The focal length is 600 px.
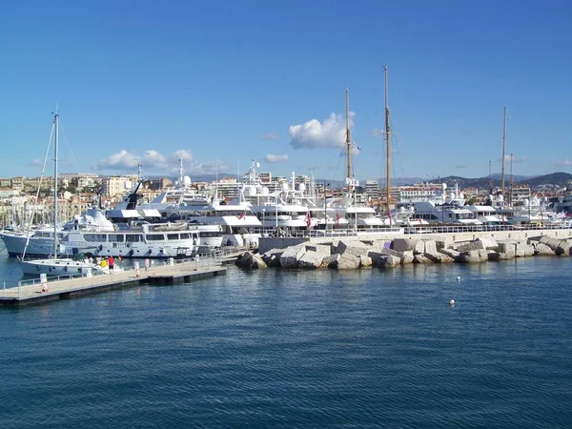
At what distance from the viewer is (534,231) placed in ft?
210

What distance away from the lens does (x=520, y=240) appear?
6091cm

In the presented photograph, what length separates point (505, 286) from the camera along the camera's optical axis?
35469 millimetres

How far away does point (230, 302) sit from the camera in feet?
101

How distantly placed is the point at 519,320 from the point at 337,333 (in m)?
8.21

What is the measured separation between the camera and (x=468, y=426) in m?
14.8

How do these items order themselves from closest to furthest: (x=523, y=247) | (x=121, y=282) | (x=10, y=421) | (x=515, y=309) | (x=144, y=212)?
(x=10, y=421), (x=515, y=309), (x=121, y=282), (x=523, y=247), (x=144, y=212)

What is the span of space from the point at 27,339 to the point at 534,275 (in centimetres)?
3230

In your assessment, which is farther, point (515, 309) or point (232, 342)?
point (515, 309)

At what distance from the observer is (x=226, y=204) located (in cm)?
6912

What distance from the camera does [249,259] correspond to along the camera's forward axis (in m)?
47.3

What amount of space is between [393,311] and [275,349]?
8343 millimetres

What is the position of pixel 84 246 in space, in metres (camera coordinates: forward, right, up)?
(55.25, -18.57, -2.94)

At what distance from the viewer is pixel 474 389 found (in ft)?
56.4

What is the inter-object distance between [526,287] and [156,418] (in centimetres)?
2619

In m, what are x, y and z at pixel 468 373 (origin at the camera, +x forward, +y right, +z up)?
(18.56, 5.65, -4.91)

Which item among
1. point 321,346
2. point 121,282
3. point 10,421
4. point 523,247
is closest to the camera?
point 10,421

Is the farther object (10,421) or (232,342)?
(232,342)

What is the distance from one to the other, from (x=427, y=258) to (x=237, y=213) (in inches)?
939

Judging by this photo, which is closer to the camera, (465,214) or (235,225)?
(235,225)

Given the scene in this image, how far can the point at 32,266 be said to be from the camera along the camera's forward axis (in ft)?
139

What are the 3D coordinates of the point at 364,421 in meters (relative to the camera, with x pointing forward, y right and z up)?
(15.02, 1.97, -5.19)

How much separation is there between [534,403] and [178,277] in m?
26.1
